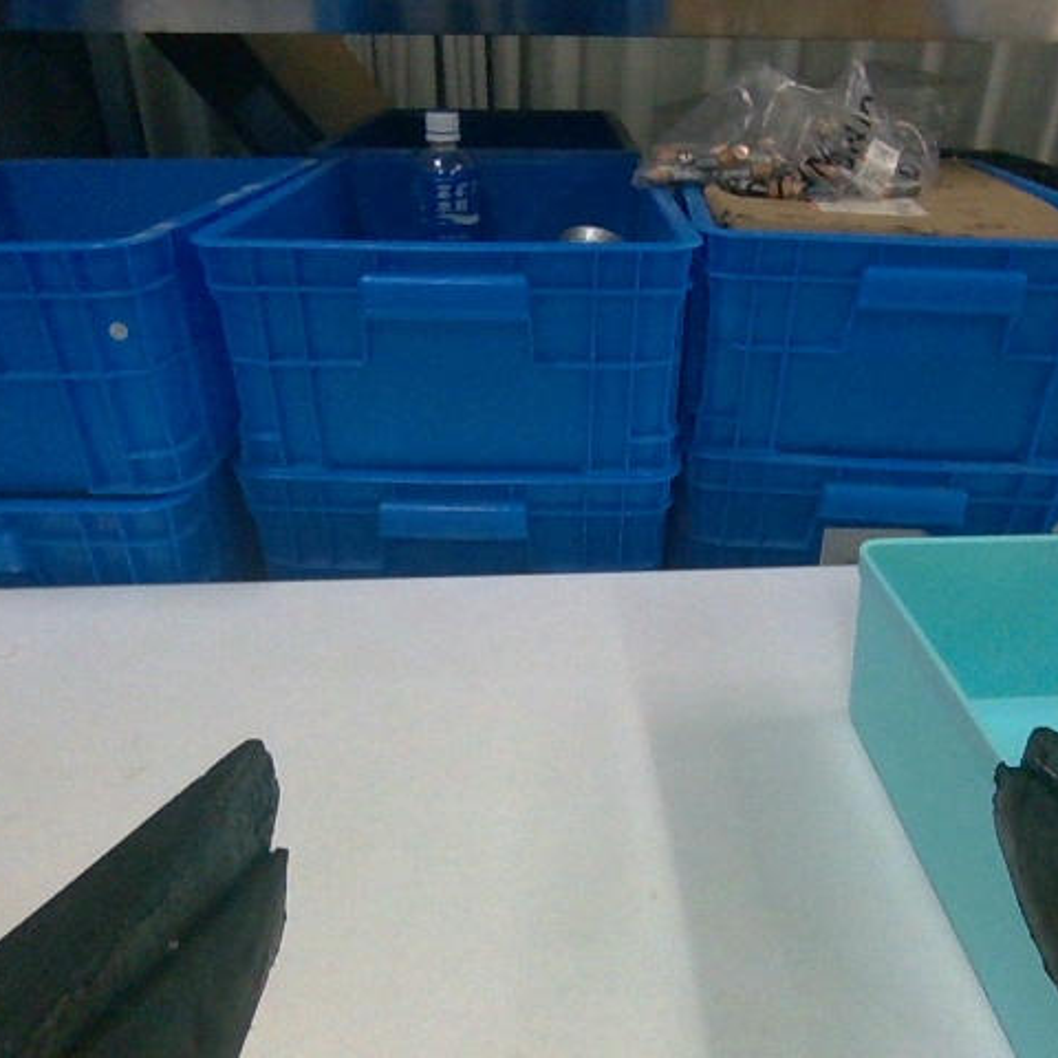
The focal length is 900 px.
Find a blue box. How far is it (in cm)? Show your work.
Location: (514, 351)
Endpoints: (223, 310), (681, 314)
Apparent span = sqrt((681 - 223)^2 + (314 - 310)^2) = 458 px
Physical span ≈ 29.0 cm
Distance = focal length * physical span / apparent span = 900 * 29.0 / 458 = 57.0 cm
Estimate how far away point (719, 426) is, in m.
0.648
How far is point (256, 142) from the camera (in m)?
1.281
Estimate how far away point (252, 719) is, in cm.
48.0
